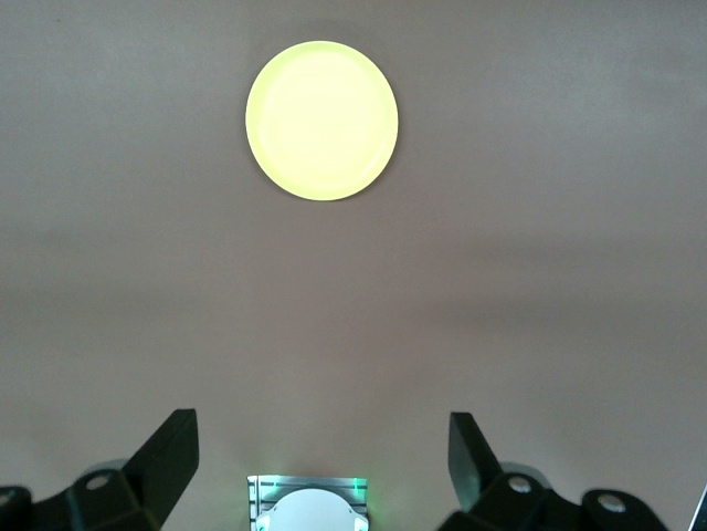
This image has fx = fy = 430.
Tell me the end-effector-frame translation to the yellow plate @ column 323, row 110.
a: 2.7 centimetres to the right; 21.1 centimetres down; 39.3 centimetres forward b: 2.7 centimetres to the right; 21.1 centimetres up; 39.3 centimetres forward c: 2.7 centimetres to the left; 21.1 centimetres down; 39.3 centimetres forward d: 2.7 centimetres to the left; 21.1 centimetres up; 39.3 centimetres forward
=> d: 2.7 centimetres to the left; 21.1 centimetres up; 39.3 centimetres forward
